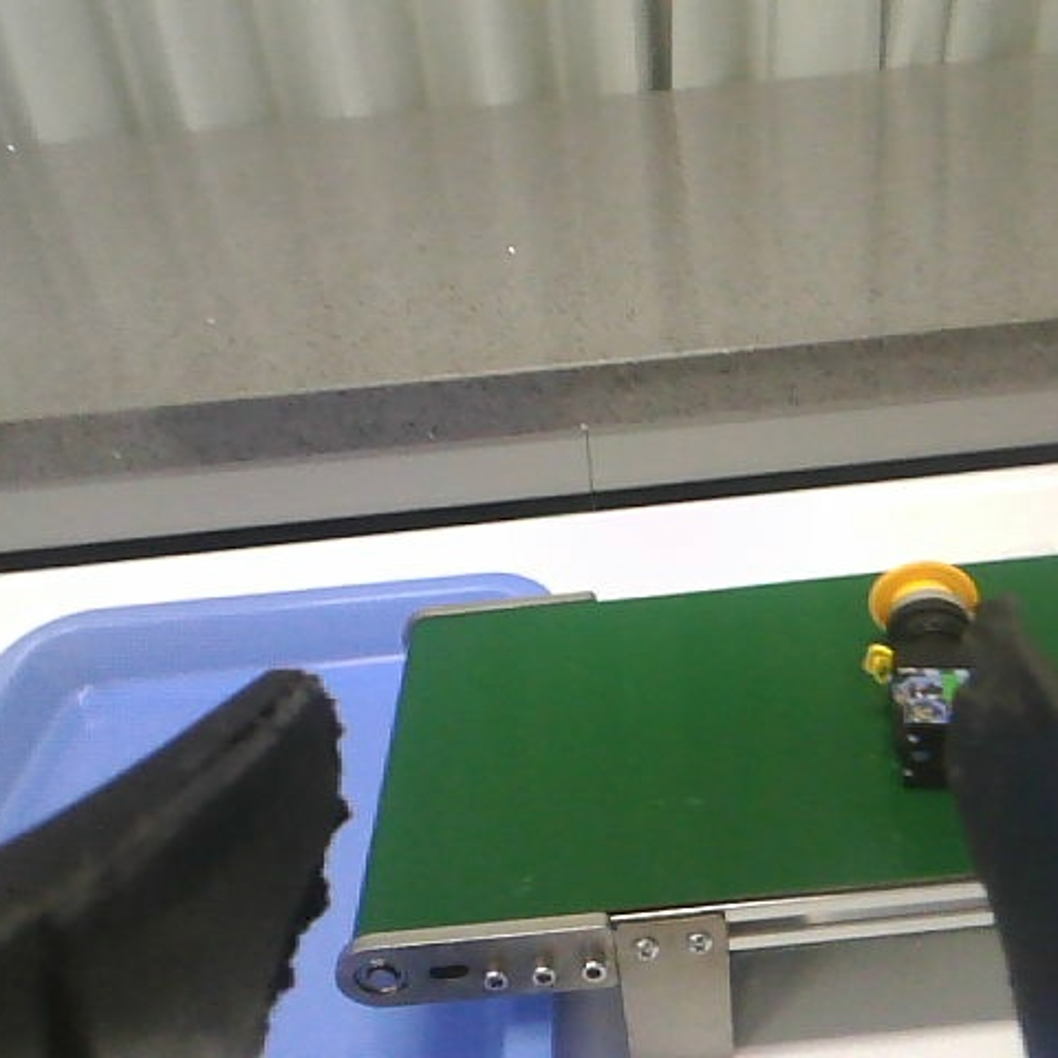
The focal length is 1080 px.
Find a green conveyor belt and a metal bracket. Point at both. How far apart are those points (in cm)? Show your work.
Green conveyor belt: at (633, 754), depth ≈ 37.6 cm
Metal bracket: at (673, 957), depth ≈ 32.8 cm
Offset in the image plane ≈ 5.0 cm
Depth offset = 37.6 - 32.8 = 4.8 cm
Distance = √(offset in the image plane² + depth offset²) = √(5.0² + 4.8²) = 6.9 cm
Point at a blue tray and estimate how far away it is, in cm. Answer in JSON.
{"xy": [95, 688], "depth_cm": 52.4}
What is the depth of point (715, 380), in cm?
59.0
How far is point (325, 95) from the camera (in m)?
1.056
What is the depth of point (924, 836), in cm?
33.6
